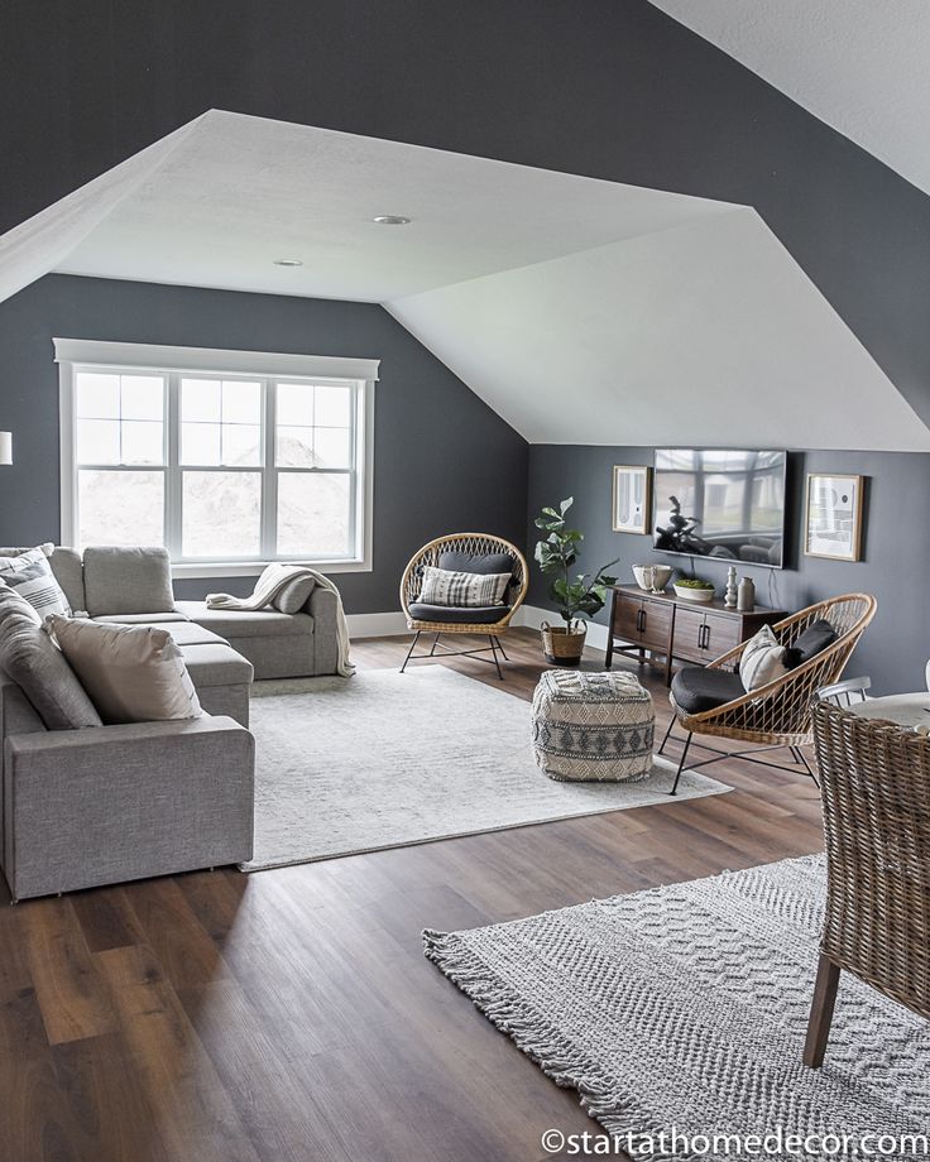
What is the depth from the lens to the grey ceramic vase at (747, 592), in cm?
639.8
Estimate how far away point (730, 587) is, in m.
6.523
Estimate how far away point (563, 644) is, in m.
7.363
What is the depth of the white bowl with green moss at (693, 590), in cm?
674.6
